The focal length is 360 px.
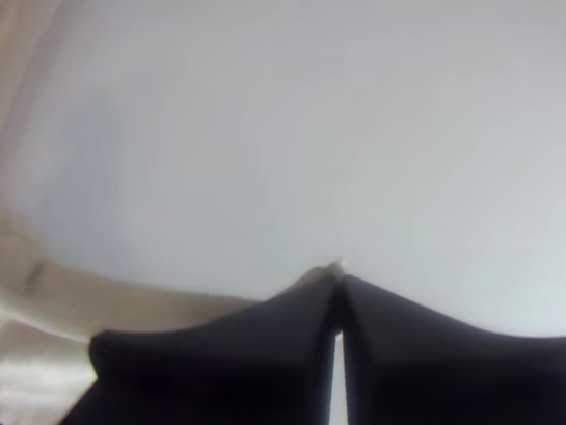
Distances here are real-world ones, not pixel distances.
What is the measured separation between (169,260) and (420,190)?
1.580 ft

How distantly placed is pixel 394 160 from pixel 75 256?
28.48 inches

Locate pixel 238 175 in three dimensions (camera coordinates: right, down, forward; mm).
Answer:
(-81, -66, 635)

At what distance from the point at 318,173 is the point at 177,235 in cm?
29.4

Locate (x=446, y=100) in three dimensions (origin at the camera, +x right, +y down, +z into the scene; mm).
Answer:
(278, -195, 550)

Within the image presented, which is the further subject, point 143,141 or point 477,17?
point 143,141

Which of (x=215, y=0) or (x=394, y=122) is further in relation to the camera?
(x=215, y=0)

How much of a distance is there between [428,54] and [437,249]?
34.9 centimetres

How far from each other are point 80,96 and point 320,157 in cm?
60.3

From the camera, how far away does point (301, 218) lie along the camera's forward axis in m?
0.613

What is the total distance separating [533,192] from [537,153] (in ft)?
0.242

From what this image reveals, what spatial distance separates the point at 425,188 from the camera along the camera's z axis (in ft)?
1.855

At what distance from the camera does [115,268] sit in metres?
0.704

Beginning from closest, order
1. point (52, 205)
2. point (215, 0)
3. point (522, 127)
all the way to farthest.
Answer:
1. point (522, 127)
2. point (215, 0)
3. point (52, 205)

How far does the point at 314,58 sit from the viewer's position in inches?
23.61

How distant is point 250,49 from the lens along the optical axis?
2.055ft

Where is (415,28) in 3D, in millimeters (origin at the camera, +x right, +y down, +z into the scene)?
(233, -336, 555)

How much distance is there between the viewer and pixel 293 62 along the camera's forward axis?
608 millimetres

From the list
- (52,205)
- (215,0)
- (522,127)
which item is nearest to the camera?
(522,127)

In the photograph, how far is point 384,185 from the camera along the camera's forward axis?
58.0 cm

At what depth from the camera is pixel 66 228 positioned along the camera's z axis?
74.0cm

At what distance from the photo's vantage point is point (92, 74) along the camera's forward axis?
0.721m

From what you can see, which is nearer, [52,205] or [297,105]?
[297,105]
